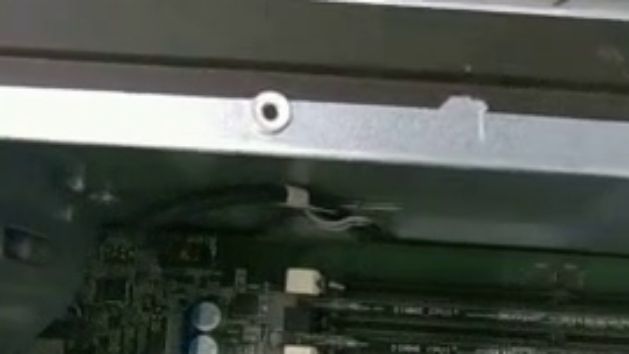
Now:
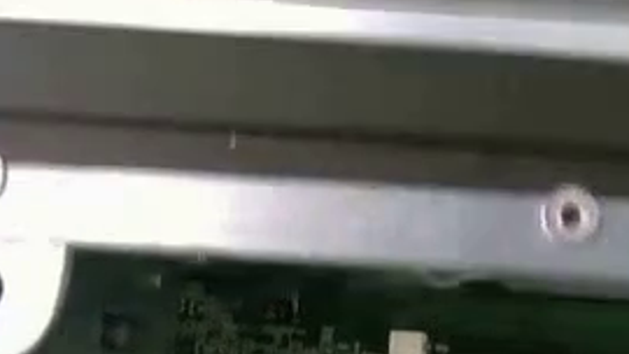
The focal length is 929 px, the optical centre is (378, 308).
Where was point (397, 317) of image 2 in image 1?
[300, 260]
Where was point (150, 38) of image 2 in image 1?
out of view
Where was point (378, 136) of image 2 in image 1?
[135, 57]
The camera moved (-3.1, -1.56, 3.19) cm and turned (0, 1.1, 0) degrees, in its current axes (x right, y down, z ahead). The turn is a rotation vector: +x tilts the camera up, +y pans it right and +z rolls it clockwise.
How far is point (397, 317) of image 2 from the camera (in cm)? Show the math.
In image 1: (300, 260)
Lens distortion: small
With the camera's turn undone = (300, 260) rotated by (0, -1.1, 0) degrees = (282, 260)
Shift in x = 282 - 397 = -115 px
Pixels from centre = 282 - 378 = -96 px
Depth = (focal length * move right - pixels from centre * move ahead) / shift = (929 * (-3.1) - (-96) * 3.19) / (-115) = (-2879.9 - (-306.24)) / (-115) = -2573.66 / (-115) = 22.4 cm
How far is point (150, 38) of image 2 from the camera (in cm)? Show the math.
In image 1: out of view, so can't triangulate
Depth ≈ 7.6 cm
